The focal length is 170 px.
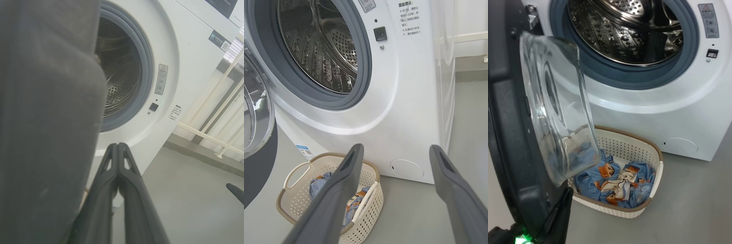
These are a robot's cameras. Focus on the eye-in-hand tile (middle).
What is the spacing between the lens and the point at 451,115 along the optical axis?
22.77 inches

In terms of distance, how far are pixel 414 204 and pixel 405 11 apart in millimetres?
482

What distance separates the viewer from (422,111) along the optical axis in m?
0.334

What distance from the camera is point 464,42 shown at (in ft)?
3.060

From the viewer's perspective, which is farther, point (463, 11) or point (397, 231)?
point (463, 11)

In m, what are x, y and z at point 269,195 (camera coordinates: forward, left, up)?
(0.731, 0.388, -0.296)

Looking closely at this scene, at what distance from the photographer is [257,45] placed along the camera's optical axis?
451mm

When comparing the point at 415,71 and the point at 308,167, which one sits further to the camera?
the point at 308,167

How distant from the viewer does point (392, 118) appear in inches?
15.08

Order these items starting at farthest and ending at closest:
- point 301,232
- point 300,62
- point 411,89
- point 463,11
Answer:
point 463,11, point 300,62, point 411,89, point 301,232

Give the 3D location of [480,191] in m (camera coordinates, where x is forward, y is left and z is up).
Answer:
(0.436, -0.327, -0.199)

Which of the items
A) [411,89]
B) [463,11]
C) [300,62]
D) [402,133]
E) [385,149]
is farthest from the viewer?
[463,11]

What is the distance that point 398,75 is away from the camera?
31.3 centimetres

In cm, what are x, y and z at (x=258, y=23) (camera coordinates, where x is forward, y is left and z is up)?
(42.3, 25.3, 23.2)

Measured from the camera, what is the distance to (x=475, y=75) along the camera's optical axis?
86.1cm

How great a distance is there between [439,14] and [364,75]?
0.588 feet

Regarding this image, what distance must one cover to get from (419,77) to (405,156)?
0.774ft

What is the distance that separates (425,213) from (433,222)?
0.032 meters

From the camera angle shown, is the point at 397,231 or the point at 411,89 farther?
the point at 397,231

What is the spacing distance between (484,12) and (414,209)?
3.338 feet

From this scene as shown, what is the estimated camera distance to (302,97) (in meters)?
0.511

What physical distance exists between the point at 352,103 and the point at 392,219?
344 millimetres

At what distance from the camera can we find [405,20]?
0.815ft
